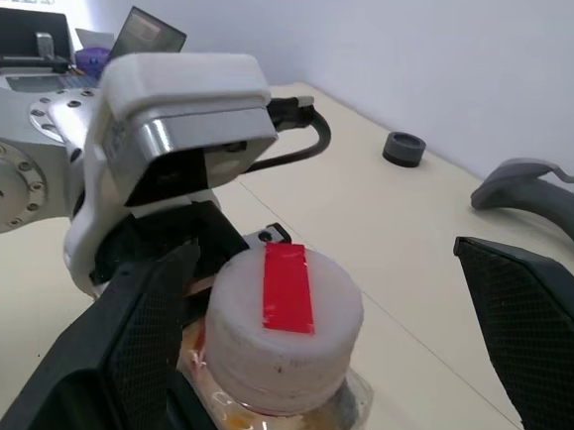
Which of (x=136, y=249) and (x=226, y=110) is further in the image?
(x=136, y=249)

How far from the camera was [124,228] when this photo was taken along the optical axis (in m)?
0.153

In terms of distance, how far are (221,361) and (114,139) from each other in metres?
0.064

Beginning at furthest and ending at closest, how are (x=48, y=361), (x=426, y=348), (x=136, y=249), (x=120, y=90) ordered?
(x=426, y=348) → (x=136, y=249) → (x=120, y=90) → (x=48, y=361)

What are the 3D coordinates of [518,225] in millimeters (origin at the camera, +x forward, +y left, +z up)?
(541, -323, -15)

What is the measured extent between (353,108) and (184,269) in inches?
31.39

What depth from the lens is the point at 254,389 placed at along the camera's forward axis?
97 mm

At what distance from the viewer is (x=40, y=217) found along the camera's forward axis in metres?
0.190

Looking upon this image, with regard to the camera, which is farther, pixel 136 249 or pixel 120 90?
pixel 136 249

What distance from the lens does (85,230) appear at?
15.9 centimetres

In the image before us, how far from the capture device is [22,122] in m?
0.169

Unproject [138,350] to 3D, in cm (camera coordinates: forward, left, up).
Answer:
(6.8, 2.6, -2.3)

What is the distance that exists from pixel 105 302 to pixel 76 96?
15.9cm

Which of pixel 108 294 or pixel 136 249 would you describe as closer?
pixel 108 294

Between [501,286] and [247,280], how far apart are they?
0.060 metres

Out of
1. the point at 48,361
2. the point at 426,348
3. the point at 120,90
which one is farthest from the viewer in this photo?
the point at 426,348

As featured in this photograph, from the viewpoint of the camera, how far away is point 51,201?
0.610ft

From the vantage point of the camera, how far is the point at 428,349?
325 mm

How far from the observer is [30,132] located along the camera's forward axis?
0.550 ft

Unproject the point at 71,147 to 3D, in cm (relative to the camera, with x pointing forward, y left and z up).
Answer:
(17.2, 9.4, 3.0)

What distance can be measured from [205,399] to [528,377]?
0.257 feet

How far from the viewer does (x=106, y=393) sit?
0.060 metres

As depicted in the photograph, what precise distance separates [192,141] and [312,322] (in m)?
0.053
